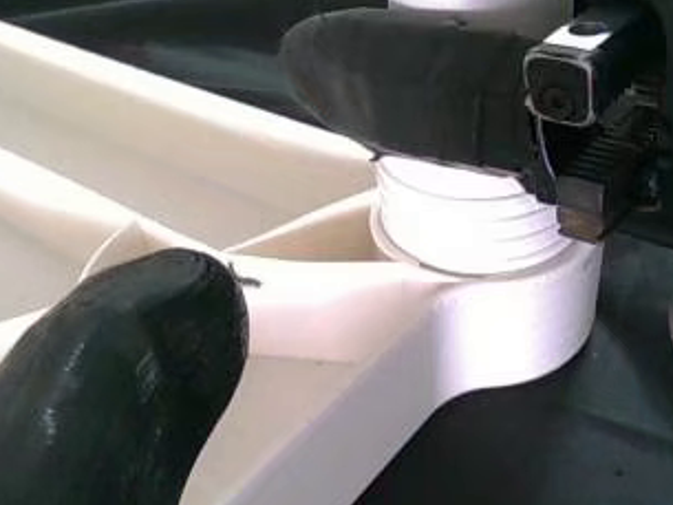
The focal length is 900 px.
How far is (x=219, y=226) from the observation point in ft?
0.919

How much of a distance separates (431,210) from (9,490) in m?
0.143

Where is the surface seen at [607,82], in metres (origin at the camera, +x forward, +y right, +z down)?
(0.126, 0.039, -0.024)

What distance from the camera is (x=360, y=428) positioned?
7.78 inches

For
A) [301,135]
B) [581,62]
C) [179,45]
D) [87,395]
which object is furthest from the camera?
[179,45]

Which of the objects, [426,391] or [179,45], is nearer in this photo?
[426,391]

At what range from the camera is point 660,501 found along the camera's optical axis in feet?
0.628

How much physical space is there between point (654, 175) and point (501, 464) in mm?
86

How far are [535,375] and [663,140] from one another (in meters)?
0.094

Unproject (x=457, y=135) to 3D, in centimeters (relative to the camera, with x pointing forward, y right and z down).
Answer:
(15.9, 2.2, -2.1)

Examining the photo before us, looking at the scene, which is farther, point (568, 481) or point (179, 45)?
point (179, 45)

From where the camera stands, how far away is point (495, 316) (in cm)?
20.9

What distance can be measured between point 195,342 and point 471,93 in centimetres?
8.1

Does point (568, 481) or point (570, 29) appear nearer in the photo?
point (570, 29)

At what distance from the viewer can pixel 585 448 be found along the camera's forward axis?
0.670 feet

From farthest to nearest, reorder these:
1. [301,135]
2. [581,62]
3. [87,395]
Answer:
[301,135], [581,62], [87,395]

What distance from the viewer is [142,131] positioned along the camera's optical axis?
0.312 meters

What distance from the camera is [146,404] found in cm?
7.8

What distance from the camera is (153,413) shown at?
0.261ft

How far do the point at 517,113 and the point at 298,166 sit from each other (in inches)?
4.95

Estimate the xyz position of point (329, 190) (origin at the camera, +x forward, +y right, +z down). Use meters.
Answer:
(0.263, -0.002, -0.018)

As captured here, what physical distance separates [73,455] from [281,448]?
0.381 ft

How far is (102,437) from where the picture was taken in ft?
0.230
